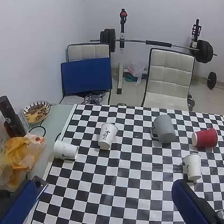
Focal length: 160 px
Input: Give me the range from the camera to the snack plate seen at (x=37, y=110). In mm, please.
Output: 827 millimetres
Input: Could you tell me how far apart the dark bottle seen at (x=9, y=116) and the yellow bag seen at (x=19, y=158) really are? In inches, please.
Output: 8.5 inches
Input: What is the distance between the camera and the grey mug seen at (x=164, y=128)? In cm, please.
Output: 63.3 centimetres
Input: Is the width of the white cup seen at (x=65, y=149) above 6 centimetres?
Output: yes
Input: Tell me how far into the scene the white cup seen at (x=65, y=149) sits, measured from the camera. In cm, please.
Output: 59.8 centimetres
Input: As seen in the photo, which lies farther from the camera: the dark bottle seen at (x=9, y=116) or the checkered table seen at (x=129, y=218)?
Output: the dark bottle
